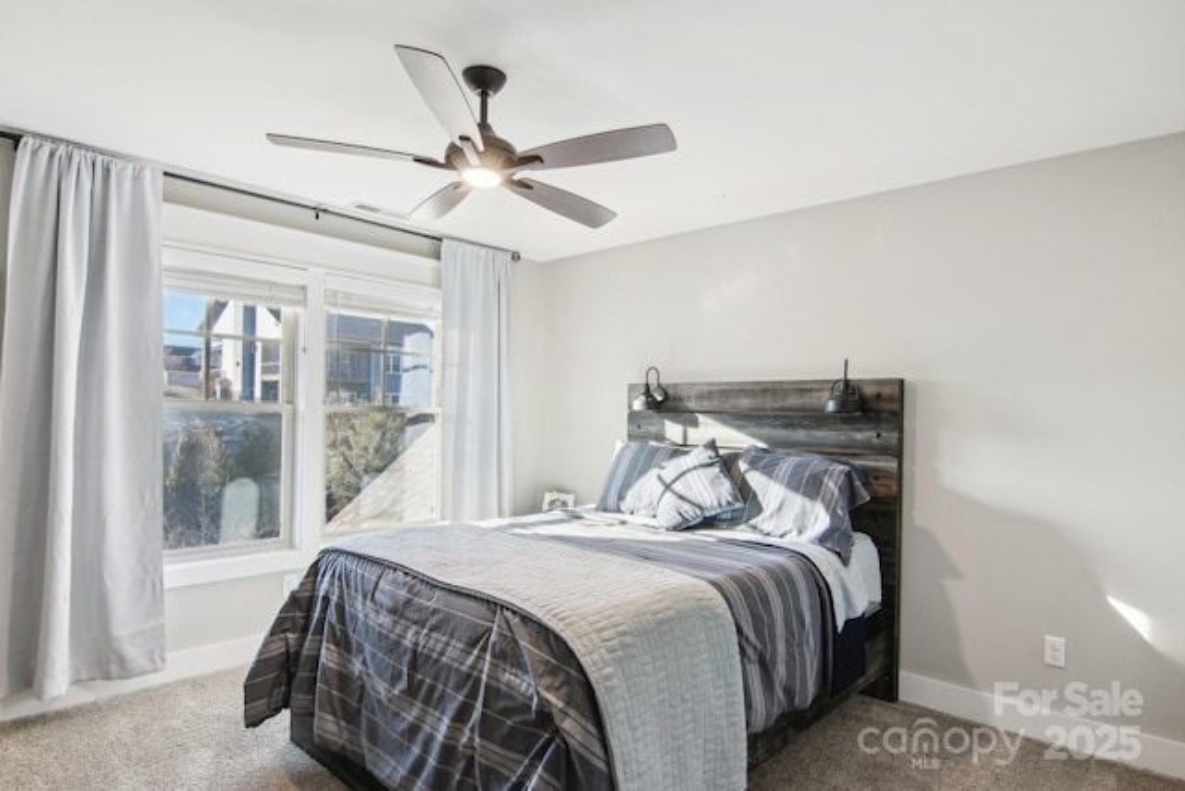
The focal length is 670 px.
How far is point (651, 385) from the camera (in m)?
4.109
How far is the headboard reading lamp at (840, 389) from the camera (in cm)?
319.4
